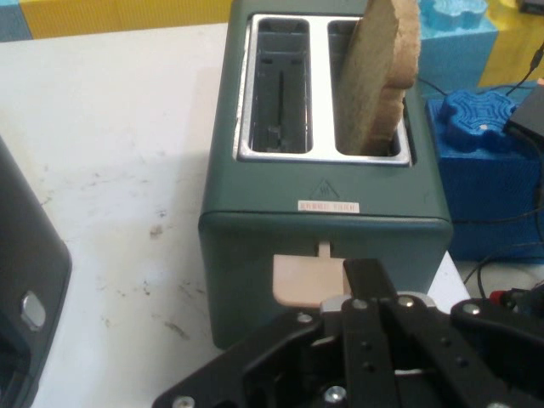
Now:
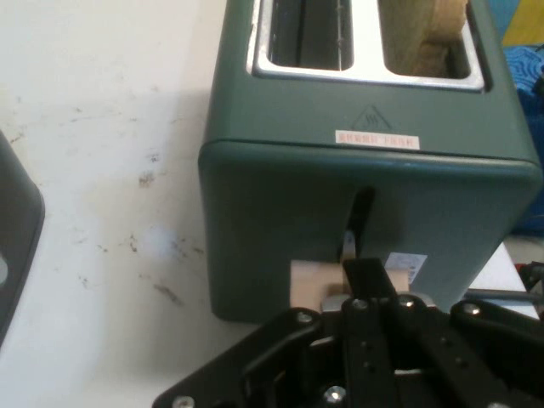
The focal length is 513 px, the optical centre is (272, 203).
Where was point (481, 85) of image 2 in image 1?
[408, 160]
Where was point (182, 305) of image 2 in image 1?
[189, 339]
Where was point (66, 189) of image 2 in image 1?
[89, 243]
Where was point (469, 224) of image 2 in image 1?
[405, 265]
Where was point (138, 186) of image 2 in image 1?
[150, 238]
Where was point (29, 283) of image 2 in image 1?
[60, 325]
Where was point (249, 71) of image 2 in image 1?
[234, 157]
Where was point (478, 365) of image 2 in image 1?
on the gripper
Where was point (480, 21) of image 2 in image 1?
[411, 108]
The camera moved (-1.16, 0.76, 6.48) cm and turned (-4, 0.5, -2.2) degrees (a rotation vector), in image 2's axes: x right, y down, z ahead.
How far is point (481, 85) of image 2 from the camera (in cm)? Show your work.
Same point in image 1: (408, 160)
Lens distortion: small
Without the rotation = (408, 160) rotated by (4, -0.5, 2.2) degrees = (407, 129)
Shift in x = 407 − 481 = -74 px
Pixels from centre = 407 − 272 = 135 px
Depth = (focal length × move right − pixels from centre × move ahead) ÷ shift = (513 × (-1.16) − 135 × 6.48) ÷ (-74) = (-595.08 − 874.8) ÷ (-74) = -1469.88 ÷ (-74) = 19.9 cm
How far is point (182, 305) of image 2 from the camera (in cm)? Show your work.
Same point in image 1: (189, 339)
Lens distortion: small
Without the rotation = (189, 339) rotated by (4, -0.5, 2.2) degrees = (181, 298)
Shift in y = 298 − 305 = -7 px, too small to triangulate
Depth ≈ 31.7 cm
